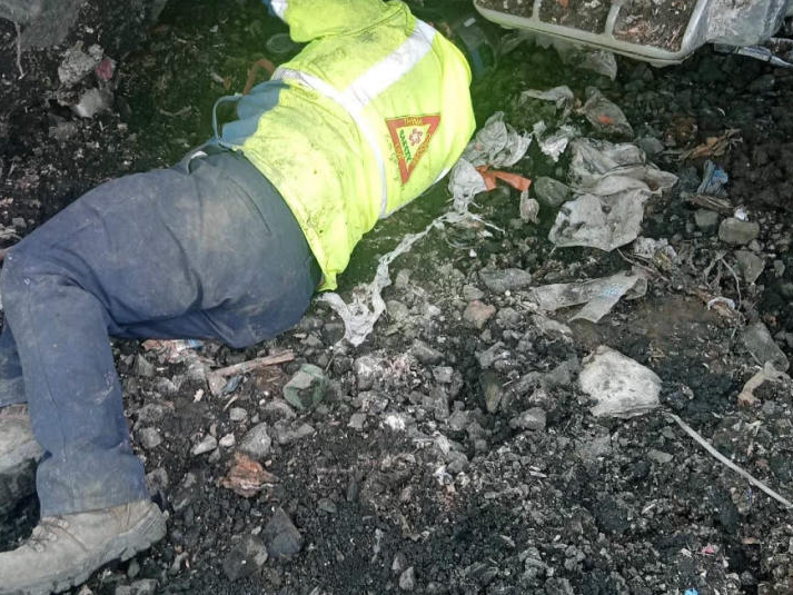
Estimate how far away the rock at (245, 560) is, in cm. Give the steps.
Edge pixels: (245, 534), (245, 578)
Actual span ≈ 9.9 cm
Span in the image = 578 - 534 = 44 px
Focal length ≈ 1120 px
Depth = focal length · actual span / span in the image = 1120 · 9.9 / 44 = 252.0 cm
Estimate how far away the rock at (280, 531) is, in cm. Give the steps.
Edge pixels: (270, 517), (297, 556)
Actual span ≈ 10.8 cm
Span in the image = √((297 - 270)² + (556 - 517)²) = 47 px
Depth = focal length · actual span / span in the image = 1120 · 10.8 / 47 = 257.4 cm
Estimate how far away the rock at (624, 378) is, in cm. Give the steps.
Edge pixels: (577, 381), (660, 381)
Actual span ≈ 21.0 cm
Span in the image = 660 - 577 = 83 px
Depth = focal length · actual span / span in the image = 1120 · 21.0 / 83 = 283.4 cm
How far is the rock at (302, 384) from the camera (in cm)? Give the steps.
Edge pixels: (321, 369), (291, 406)
Actual span ≈ 12.6 cm
Span in the image = √((321 - 291)² + (406 - 369)²) = 48 px
Depth = focal length · actual span / span in the image = 1120 · 12.6 / 48 = 294.0 cm
